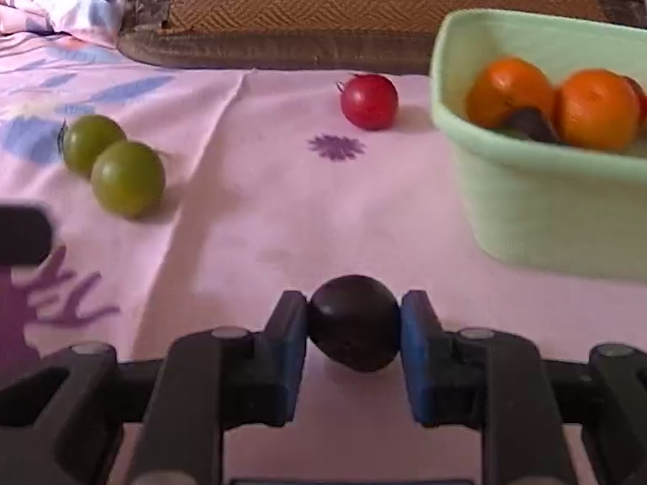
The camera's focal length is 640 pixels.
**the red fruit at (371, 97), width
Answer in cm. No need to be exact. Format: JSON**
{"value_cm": 3}

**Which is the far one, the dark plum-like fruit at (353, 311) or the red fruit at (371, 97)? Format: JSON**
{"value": "red fruit"}

